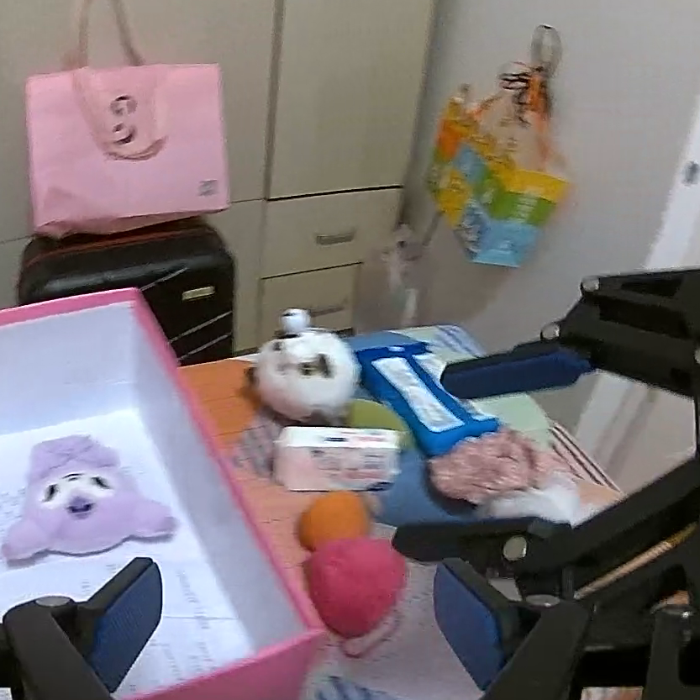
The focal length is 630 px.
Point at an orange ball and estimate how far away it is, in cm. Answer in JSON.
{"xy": [334, 520], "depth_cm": 38.7}
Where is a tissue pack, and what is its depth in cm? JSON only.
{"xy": [337, 455], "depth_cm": 43.1}
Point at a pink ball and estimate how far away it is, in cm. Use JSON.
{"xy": [355, 582], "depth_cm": 35.1}
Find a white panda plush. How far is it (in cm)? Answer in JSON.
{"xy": [304, 371], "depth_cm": 45.0}
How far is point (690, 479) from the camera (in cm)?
14.4
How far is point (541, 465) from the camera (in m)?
0.436
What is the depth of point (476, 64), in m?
1.033
